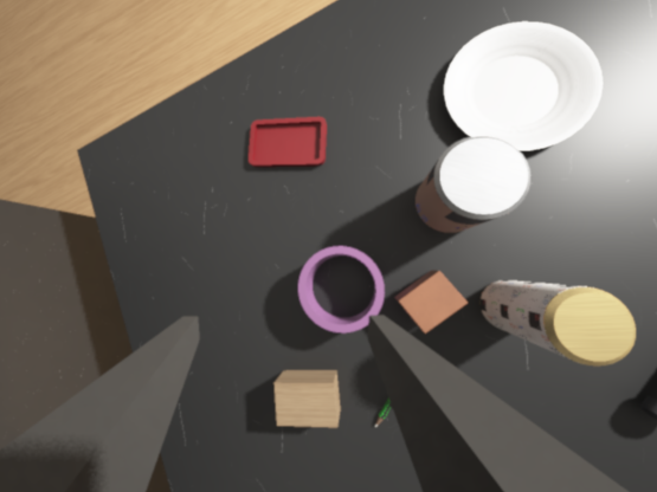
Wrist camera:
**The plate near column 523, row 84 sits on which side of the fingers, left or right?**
right

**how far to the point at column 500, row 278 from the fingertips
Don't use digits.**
thirty-three centimetres

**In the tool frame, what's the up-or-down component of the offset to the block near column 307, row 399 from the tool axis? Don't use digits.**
down nineteen centimetres

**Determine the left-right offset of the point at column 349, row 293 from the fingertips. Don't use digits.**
right eight centimetres

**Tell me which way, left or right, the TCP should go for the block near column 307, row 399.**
right

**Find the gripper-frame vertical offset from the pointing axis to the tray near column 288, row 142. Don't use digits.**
up eight centimetres

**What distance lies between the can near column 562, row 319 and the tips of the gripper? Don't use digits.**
twenty-two centimetres

